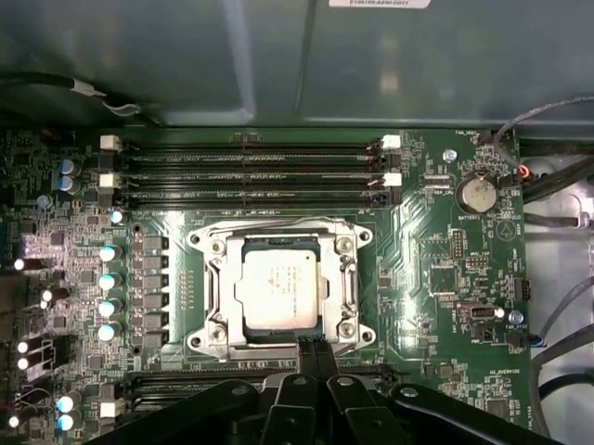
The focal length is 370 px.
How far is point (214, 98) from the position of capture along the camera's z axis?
18.5 centimetres

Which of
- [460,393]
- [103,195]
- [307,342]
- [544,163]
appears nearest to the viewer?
[307,342]

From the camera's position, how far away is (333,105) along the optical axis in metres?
0.19

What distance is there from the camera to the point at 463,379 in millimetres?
210

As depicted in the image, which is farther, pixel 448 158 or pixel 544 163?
pixel 544 163

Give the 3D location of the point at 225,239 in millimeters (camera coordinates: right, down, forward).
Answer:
(-38, 6, 202)

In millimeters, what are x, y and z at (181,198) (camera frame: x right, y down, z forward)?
(-64, -17, 206)

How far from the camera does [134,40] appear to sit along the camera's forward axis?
134mm

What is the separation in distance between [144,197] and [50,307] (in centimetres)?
7.9

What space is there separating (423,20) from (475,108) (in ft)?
0.30

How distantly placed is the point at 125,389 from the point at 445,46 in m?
0.21

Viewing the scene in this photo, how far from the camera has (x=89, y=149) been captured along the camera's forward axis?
207 millimetres

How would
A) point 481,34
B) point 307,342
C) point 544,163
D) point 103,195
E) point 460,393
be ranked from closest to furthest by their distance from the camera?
point 481,34
point 307,342
point 103,195
point 460,393
point 544,163

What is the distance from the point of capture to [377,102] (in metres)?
0.18

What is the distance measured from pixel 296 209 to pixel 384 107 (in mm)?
72

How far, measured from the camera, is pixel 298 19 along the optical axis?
0.12 m

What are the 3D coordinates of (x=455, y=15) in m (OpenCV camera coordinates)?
(0.051, -0.068, 0.116)

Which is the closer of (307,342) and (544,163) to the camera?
(307,342)

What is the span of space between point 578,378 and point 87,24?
30.7 cm

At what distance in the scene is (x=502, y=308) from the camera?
214mm

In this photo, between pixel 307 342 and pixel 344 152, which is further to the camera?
pixel 344 152

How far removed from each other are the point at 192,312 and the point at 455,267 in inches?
6.01

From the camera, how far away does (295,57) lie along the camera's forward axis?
14.1cm
